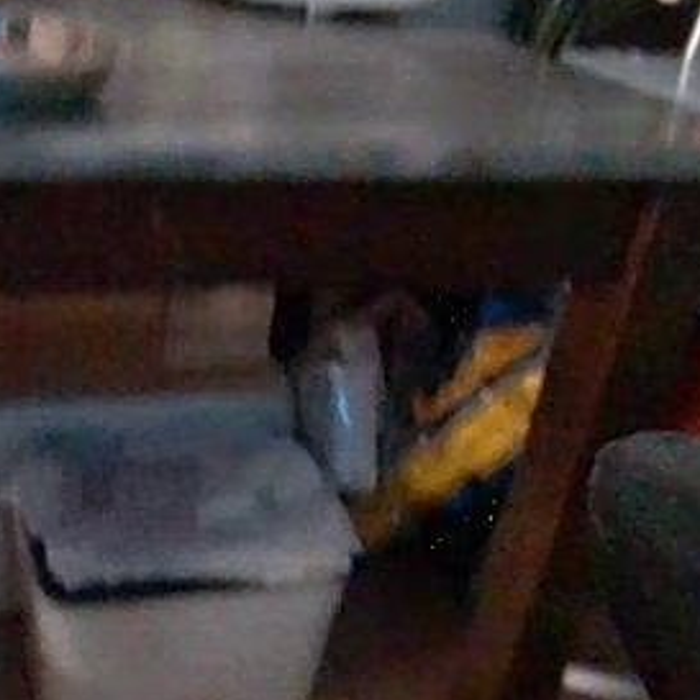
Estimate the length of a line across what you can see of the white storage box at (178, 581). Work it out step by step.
Real size ≈ 31.5 cm
Endpoints: (26, 605), (353, 555)
Apparent size = √((353 - 26)² + (605 - 555)²) = 331 px
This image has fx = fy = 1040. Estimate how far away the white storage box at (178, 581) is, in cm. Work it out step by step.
Depth = focal length × real size / apparent size = 1040 × 31.5 / 331 = 99.0 cm
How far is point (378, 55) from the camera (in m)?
0.79
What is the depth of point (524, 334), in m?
1.04
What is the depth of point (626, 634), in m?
0.10
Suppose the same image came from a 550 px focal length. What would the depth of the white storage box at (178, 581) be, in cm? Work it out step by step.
Depth = focal length × real size / apparent size = 550 × 31.5 / 331 = 52.3 cm
